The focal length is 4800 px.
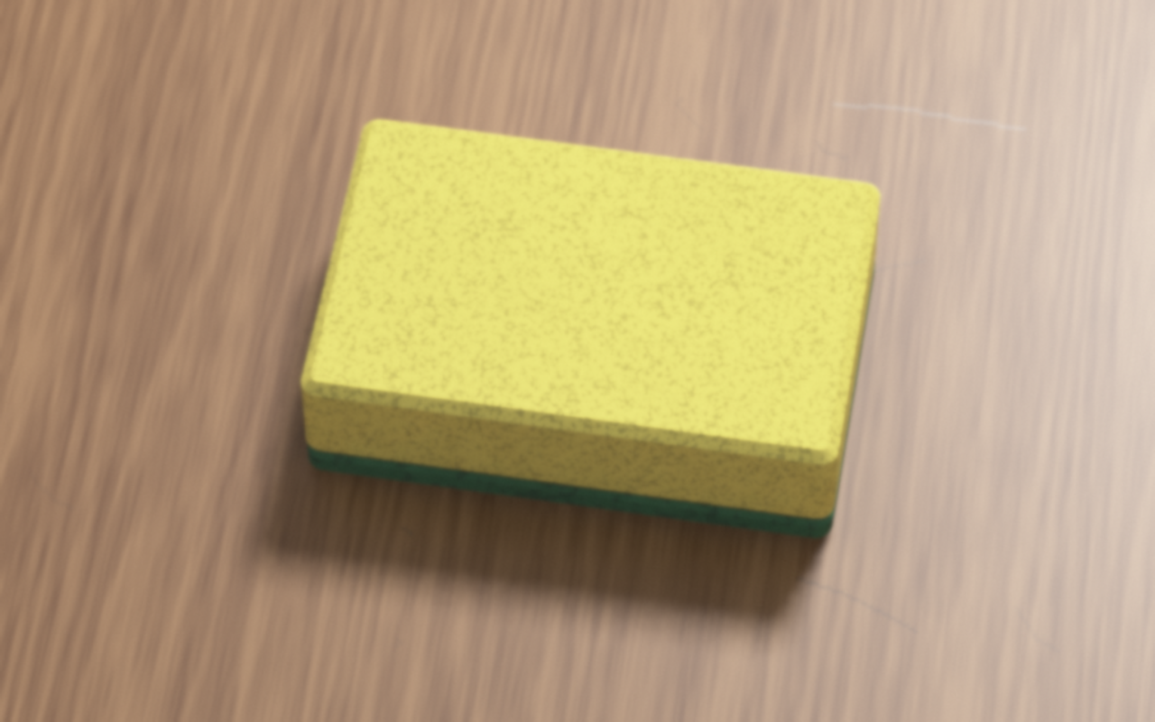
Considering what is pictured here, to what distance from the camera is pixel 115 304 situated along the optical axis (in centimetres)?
94.9

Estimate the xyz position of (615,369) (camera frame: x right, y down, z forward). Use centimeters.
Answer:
(0.7, 0.2, 90.4)

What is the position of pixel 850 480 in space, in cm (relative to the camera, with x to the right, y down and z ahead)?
(5.3, 2.3, 92.4)

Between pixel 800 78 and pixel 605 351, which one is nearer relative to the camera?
pixel 605 351

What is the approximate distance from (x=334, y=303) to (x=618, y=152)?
65 mm

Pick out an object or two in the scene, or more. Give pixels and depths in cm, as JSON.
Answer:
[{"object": "sponge", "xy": [593, 328], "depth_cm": 91.0}]

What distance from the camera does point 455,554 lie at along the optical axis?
36.01 inches

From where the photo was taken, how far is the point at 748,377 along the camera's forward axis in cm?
90.3

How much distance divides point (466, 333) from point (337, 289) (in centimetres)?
2.7

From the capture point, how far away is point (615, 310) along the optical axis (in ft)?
2.99

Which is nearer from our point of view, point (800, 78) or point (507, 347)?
point (507, 347)

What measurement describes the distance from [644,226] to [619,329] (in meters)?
0.03

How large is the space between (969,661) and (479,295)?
116 mm

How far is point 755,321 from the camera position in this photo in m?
0.91

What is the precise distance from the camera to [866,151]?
0.97 metres

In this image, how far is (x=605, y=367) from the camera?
2.968ft

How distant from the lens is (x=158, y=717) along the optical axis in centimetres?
89.5
